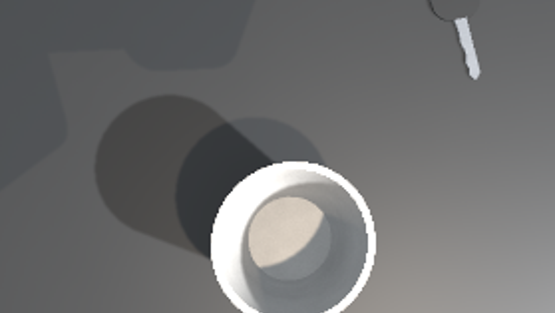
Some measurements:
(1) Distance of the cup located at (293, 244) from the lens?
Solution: 44.9 centimeters
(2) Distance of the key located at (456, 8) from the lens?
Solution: 45.8 centimeters
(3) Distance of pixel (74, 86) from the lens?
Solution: 45.7 centimeters
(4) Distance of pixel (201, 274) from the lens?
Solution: 45.2 centimeters
